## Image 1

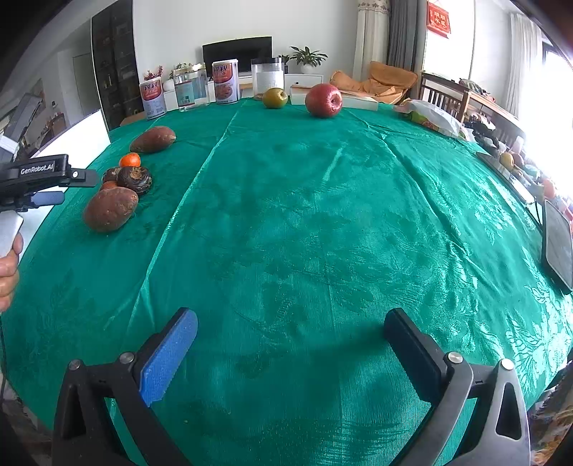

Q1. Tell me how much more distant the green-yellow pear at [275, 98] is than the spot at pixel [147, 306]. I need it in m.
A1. 0.257 m

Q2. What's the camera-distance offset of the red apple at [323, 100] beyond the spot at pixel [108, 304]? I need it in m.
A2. 0.196 m

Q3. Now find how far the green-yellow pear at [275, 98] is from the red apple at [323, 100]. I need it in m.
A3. 0.118 m

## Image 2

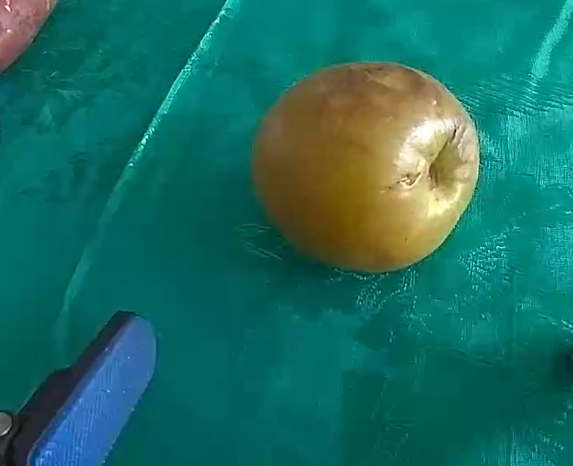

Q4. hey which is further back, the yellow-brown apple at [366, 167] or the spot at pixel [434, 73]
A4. The spot at pixel [434, 73]

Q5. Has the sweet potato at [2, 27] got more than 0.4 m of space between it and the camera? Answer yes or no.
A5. No

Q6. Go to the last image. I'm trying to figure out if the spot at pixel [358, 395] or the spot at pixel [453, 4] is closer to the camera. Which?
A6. The spot at pixel [358, 395]

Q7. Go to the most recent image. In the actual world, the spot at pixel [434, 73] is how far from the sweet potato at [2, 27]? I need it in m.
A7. 0.191 m

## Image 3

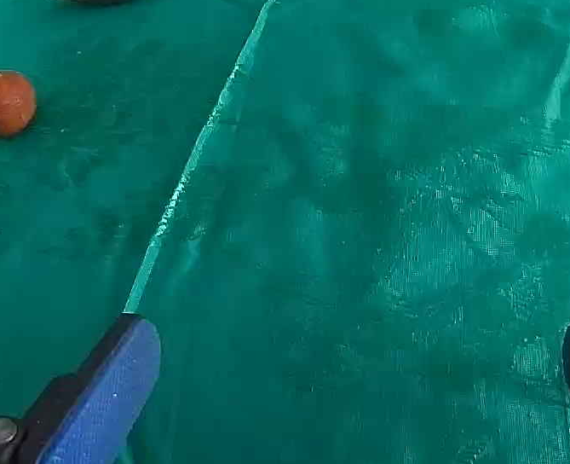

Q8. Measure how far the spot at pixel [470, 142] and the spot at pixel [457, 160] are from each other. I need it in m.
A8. 0.011 m

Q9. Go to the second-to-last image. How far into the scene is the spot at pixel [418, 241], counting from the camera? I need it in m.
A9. 0.102 m

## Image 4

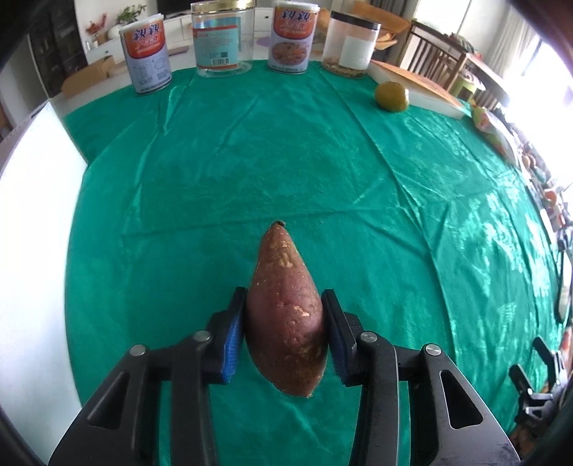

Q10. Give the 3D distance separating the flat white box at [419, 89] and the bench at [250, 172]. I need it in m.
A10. 0.346 m

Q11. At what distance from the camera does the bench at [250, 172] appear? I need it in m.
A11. 0.174 m

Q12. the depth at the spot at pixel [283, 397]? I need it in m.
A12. 0.109 m

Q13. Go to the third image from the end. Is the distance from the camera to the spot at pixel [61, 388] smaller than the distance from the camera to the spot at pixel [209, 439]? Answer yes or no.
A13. Yes

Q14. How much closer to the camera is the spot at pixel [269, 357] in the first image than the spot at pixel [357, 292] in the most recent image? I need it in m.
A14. 0.043 m

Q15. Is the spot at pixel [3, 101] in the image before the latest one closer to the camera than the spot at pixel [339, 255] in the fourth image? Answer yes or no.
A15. No

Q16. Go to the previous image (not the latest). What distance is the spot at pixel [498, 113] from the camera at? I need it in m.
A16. 0.180 m

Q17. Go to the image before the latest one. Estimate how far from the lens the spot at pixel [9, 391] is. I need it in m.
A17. 0.137 m

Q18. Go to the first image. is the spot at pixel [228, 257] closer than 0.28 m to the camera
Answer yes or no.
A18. Yes

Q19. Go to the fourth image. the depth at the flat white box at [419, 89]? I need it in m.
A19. 0.267 m

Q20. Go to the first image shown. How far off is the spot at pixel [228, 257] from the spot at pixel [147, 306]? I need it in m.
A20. 0.064 m

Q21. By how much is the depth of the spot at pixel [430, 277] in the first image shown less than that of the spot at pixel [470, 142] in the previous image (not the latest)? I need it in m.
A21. 0.044 m

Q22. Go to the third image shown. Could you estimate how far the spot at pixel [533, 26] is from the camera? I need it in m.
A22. 0.214 m

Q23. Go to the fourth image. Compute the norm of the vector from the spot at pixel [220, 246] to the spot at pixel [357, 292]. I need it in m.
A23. 0.099 m

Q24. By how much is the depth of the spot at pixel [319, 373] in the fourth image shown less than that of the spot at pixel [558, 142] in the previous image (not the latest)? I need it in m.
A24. 0.083 m

